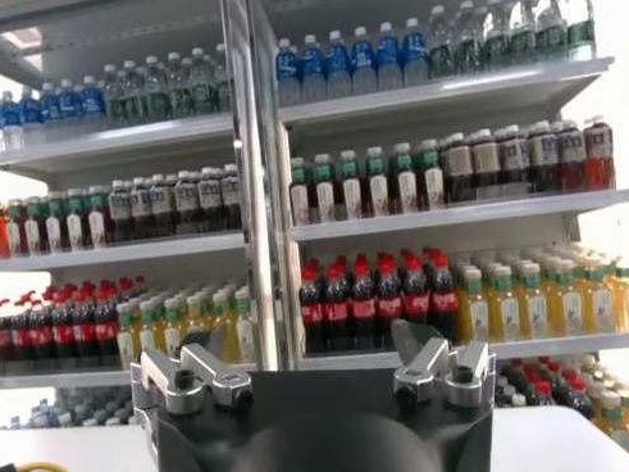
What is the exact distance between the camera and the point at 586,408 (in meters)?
1.068

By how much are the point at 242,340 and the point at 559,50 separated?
117.8 cm

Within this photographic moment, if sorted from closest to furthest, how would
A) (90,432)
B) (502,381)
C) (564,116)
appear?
(90,432) < (502,381) < (564,116)

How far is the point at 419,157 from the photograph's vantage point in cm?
118.5

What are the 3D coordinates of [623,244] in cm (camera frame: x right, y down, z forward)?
(100.1, 2.7, 140.4)

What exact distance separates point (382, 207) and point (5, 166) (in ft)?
4.191

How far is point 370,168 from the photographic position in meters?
1.200

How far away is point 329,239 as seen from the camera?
1.481 m

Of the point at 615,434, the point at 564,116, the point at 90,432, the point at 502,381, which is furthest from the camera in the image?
the point at 564,116

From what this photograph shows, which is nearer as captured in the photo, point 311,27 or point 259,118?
point 259,118

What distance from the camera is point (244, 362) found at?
1.184 metres

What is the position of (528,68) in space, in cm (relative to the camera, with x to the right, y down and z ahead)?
(57.2, -44.7, 115.6)

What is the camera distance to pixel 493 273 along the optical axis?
111.8 centimetres

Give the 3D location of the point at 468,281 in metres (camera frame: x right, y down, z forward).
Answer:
(0.402, 0.119, 1.126)

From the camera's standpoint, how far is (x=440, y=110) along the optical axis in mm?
1345

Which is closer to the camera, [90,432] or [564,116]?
[90,432]

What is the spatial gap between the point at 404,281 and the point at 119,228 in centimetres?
86.2

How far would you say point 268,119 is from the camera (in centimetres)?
115.2

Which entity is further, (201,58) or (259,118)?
(201,58)

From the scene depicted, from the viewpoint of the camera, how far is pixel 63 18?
49.98 inches

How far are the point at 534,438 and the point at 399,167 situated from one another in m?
0.804

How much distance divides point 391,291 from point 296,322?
27.4cm

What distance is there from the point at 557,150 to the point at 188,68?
1.073 metres
